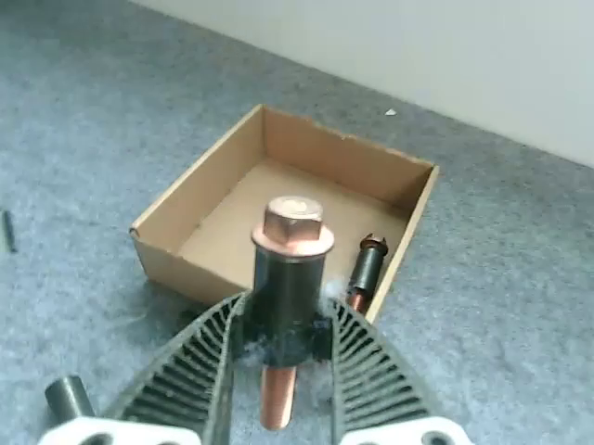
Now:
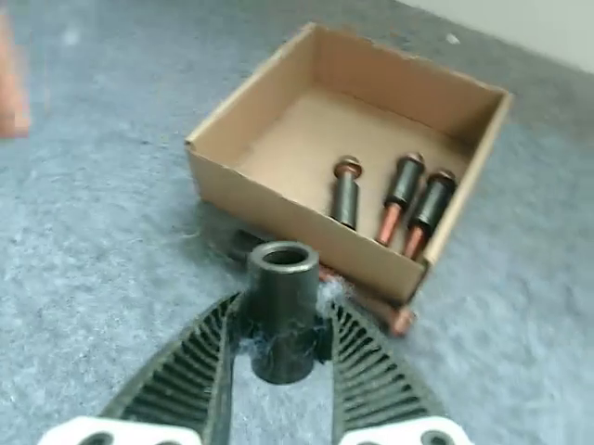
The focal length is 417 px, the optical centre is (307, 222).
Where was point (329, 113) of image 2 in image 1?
[275, 185]
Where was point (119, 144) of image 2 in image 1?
[65, 226]
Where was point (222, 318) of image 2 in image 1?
on the gripper
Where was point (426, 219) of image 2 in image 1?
[364, 285]
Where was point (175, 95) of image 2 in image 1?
[124, 174]
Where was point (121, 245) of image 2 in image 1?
[64, 333]
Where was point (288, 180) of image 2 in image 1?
[235, 254]
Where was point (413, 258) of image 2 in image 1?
hidden
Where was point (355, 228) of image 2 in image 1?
hidden
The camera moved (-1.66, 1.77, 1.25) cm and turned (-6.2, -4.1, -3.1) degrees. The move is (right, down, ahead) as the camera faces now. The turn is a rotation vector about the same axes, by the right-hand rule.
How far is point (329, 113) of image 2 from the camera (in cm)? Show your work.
Match in image 1: (275, 185)
Lens distortion: small
Corrected for the turn = (275, 185) rotated by (6.2, 4.1, 3.1) degrees = (308, 138)
Parallax in y = 138 - 113 = 25 px
Pixels from centre = 138 - 222 = -84 px
Depth = (focal length · move down - pixels from centre · move ahead) / parallax = (417 · 1.77 - (-84) · 1.25) / 25 = (738.09 - (-105)) / 25 = 843.09 / 25 = 33.7 cm
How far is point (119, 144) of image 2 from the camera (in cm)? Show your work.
Match in image 1: (65, 226)
Lens distortion: small
Corrected for the turn = (65, 226) rotated by (6.2, 4.1, 3.1) degrees = (103, 170)
Parallax in y = 170 - 144 = 26 px
Pixels from centre = 170 - 222 = -52 px
Depth = (focal length · move down - pixels from centre · move ahead) / parallax = (417 · 1.77 - (-52) · 1.25) / 26 = (738.09 - (-65)) / 26 = 803.09 / 26 = 30.9 cm
